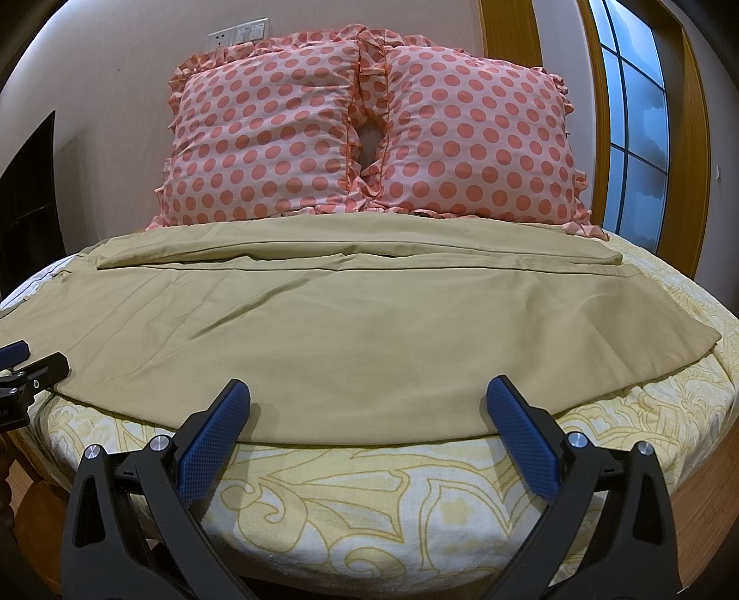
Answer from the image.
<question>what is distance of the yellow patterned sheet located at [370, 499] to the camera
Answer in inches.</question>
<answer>3.0</answer>
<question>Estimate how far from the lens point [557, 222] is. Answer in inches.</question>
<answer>16.0</answer>
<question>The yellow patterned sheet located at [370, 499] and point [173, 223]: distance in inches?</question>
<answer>23.6</answer>
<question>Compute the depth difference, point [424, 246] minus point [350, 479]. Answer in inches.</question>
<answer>6.5</answer>
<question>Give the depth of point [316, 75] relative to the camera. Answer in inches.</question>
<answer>15.2</answer>
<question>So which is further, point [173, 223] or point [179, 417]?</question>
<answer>point [173, 223]</answer>
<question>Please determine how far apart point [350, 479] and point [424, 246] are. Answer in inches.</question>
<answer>8.1</answer>
